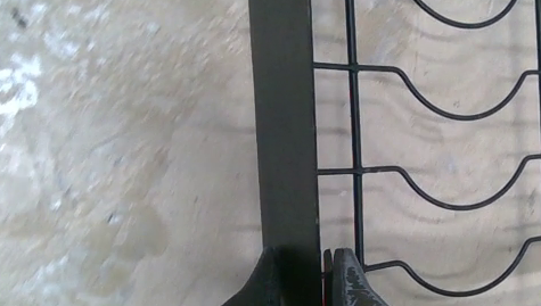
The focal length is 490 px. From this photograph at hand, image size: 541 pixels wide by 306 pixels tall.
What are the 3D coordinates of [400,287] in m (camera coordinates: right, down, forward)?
(0.055, 0.057, 0.201)

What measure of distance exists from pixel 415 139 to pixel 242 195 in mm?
77

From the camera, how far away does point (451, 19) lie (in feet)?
0.680

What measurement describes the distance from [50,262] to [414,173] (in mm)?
138

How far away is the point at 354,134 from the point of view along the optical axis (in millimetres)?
195

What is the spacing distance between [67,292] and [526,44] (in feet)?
0.709

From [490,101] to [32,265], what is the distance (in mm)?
190

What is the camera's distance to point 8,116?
162mm

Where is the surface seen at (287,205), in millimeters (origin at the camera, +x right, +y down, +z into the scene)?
(6, 16, 151)

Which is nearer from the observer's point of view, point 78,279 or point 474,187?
point 78,279

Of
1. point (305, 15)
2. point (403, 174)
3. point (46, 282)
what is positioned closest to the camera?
point (305, 15)

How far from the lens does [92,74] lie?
168mm

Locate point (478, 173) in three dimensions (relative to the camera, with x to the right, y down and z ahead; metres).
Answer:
(0.095, 0.009, 0.212)

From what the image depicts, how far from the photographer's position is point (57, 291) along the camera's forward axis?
0.543 ft

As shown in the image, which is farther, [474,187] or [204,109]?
[474,187]

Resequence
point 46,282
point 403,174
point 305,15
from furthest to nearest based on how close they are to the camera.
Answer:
1. point 403,174
2. point 46,282
3. point 305,15

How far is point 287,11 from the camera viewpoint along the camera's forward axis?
15.3 cm

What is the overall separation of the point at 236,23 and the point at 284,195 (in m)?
0.067

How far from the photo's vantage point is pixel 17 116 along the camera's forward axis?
162mm

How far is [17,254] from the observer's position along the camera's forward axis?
162mm

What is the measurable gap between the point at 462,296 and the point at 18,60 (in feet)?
0.634

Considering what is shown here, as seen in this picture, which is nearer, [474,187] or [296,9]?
[296,9]

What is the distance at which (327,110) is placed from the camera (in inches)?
7.52
